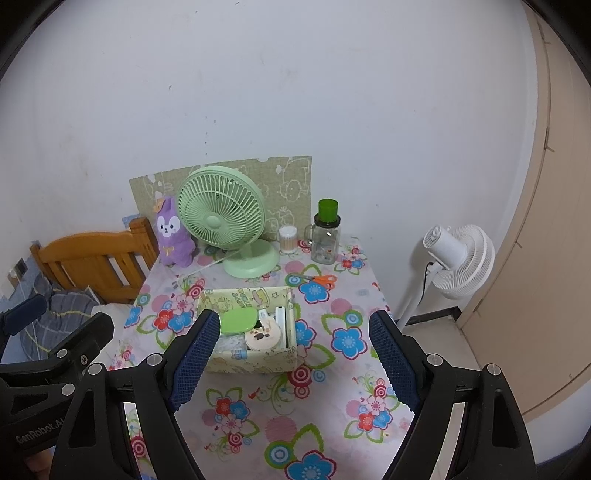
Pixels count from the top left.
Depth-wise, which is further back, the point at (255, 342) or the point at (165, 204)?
I think the point at (165, 204).
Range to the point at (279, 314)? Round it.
47 cm.
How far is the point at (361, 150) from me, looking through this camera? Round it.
Somewhere near 61 cm.
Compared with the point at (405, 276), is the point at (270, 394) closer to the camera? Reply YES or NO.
YES.
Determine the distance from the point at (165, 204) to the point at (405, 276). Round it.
Roughly 101 cm.
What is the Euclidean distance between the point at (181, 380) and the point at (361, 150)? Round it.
Straight line: 69 cm.
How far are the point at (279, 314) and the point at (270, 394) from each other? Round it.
It's about 17 cm.
